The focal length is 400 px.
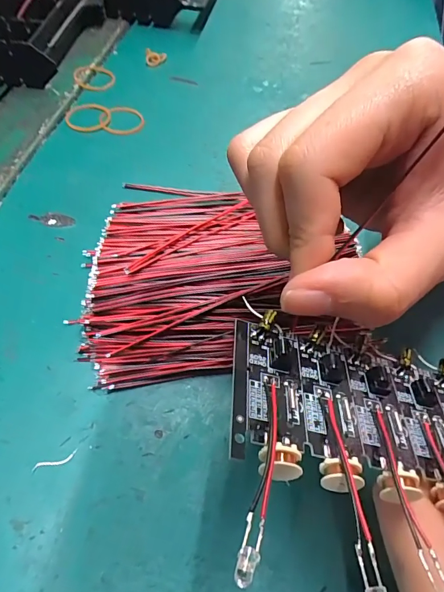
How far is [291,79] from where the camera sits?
342 millimetres

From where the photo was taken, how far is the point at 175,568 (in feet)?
0.474

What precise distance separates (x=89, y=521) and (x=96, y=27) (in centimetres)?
39.9

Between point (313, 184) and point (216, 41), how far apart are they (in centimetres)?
34.6

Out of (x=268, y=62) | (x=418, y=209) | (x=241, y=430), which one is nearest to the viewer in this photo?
(x=241, y=430)

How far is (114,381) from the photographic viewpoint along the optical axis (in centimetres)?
17.8

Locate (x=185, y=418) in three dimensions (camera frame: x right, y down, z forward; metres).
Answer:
(-0.016, 0.054, 0.176)

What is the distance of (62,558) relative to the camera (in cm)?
14.4

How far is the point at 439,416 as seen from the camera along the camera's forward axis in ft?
0.384

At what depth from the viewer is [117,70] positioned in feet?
1.080

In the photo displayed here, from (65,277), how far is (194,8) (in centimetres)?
29.7

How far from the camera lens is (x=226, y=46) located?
362 millimetres

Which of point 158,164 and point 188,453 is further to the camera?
point 158,164

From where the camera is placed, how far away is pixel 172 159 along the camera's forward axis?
0.276 metres

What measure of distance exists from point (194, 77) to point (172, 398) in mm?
278

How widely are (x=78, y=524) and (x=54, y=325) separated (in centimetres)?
9.0

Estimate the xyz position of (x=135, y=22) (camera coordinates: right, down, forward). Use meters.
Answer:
(-0.082, -0.260, 0.377)

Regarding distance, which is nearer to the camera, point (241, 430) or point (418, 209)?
point (241, 430)

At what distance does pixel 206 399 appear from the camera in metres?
0.181

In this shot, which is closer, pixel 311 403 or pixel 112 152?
pixel 311 403

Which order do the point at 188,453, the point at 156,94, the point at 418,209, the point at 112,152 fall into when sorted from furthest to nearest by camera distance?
the point at 156,94
the point at 112,152
the point at 188,453
the point at 418,209

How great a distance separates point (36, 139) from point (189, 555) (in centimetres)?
26.6

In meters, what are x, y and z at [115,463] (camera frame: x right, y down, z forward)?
(-0.044, 0.069, 0.163)
